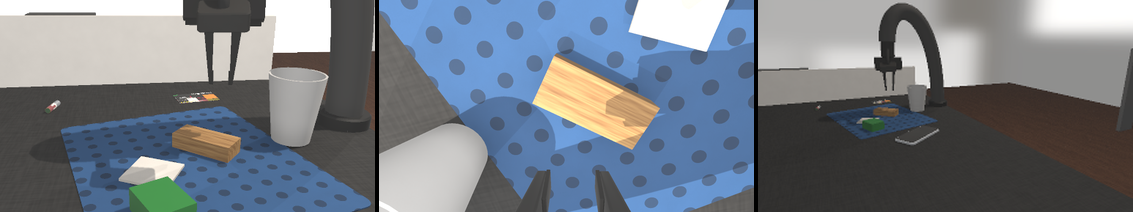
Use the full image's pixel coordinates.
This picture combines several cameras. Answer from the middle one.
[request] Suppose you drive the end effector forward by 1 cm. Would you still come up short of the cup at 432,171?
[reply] yes
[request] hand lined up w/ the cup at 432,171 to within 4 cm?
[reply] no
